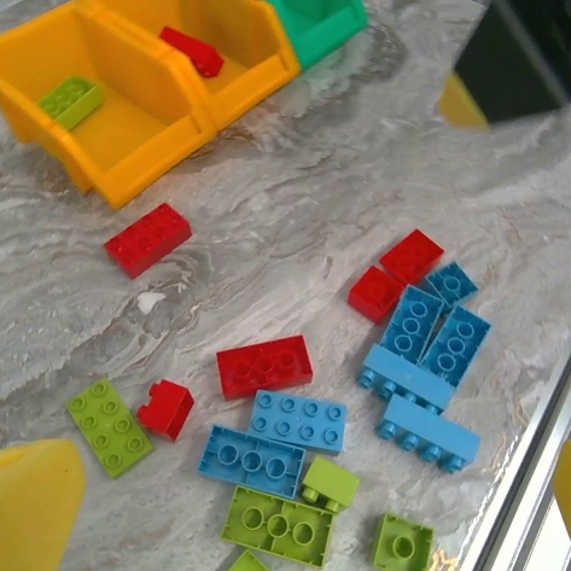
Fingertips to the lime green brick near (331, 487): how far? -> approx. 21.4 cm
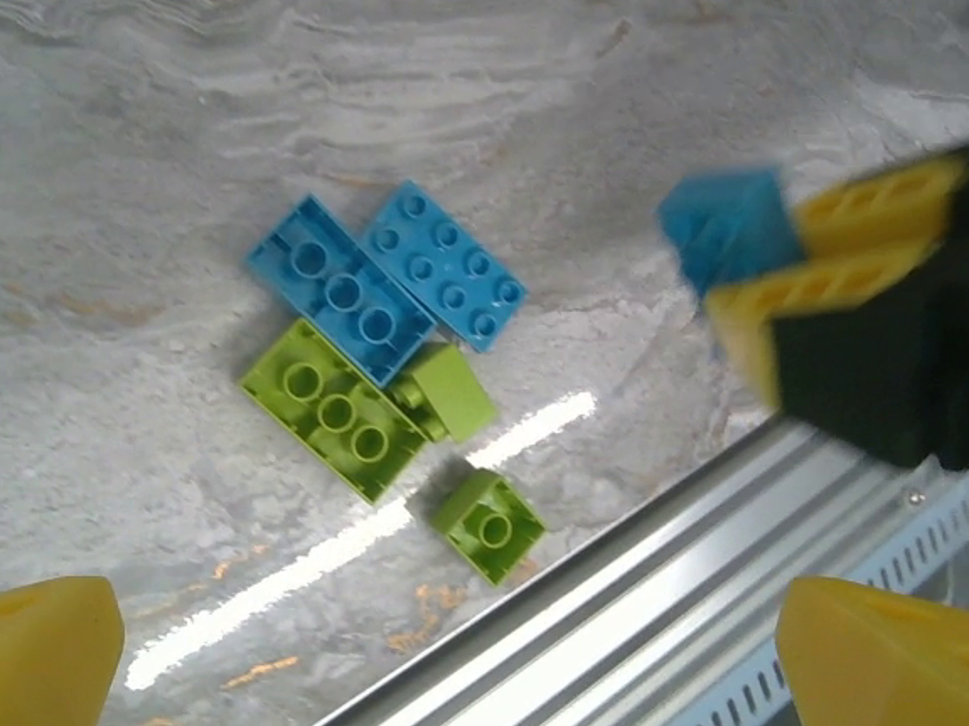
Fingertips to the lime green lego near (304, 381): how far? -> approx. 14.6 cm
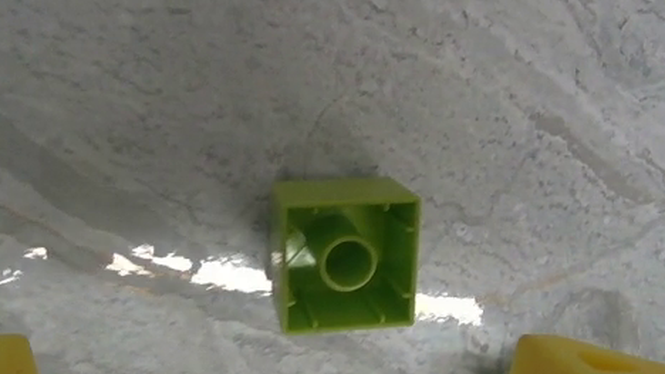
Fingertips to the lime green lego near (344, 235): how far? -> approx. 4.1 cm
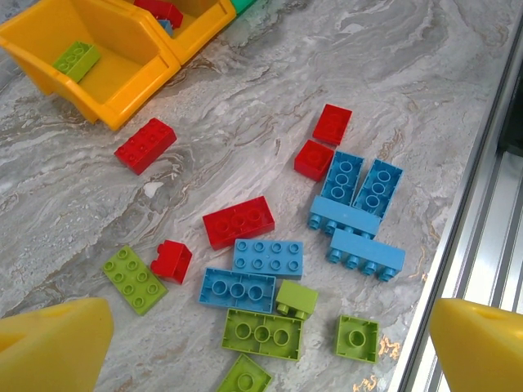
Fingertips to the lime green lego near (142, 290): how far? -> approx. 23.6 cm
